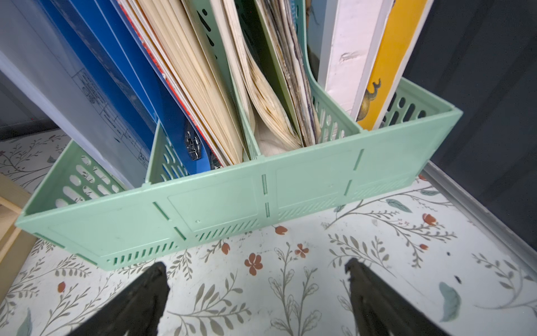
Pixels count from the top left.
**How far must you still advance to be level with the file organizer @ <125, 228>? Tell me briefly.**
The along-axis distance from the fingertips to the file organizer @ <125, 228> works out to 5.0 centimeters.

**The file organizer @ <125, 228> is on the left or the right of the end effector? Tell me briefly.**
From the hand's current position, the file organizer @ <125, 228> is to the left.

